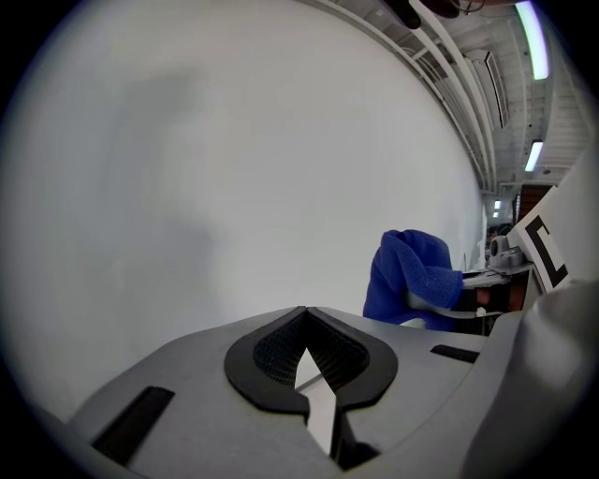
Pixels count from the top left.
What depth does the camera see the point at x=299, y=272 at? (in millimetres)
391 mm
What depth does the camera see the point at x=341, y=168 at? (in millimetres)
391 mm
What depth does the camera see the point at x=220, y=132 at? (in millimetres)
288 mm
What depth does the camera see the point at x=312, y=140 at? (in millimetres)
357 mm
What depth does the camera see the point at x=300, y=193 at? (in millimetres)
366 mm
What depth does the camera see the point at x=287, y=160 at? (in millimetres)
347 mm
